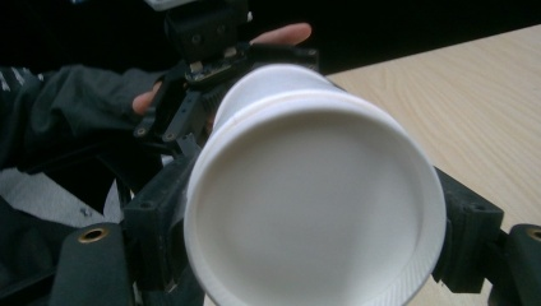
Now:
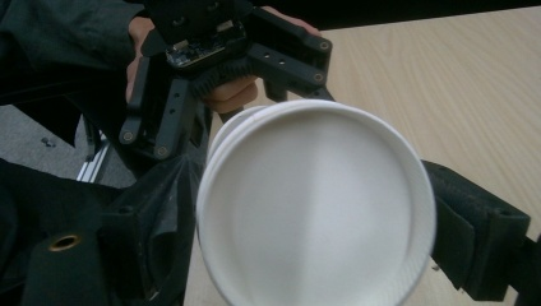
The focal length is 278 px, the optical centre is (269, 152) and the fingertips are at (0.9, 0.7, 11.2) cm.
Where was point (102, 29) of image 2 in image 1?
[131, 95]
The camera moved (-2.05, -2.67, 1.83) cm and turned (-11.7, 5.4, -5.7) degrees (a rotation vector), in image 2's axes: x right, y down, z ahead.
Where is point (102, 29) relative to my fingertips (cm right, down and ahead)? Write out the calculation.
Same point in image 1: (131, 95)
Lens distortion: small
Without the rotation = (131, 95) rotated by (11.7, -5.4, 5.7) degrees = (95, 10)
Shift in y = 10 - 29 = -19 px
Pixels from centre = 10 - 152 = -142 px
Depth = (focal length * move down - pixels from centre * move ahead) / shift = (278 * (-2.67) - (-142) * 1.83) / (-19) = (-742.26 - (-259.86)) / (-19) = -482.4 / (-19) = 25.4 cm
Right of the camera ~ -15.4 cm
Down from the camera ~ -11.3 cm
From the fingertips = (right, down, depth) - fingertips = (-15.4, -11.3, 25.4) - (0.9, 0.7, 11.2) = (-16.3, -12.0, 14.2) cm
If I closed now, would that point be between the fingertips? no
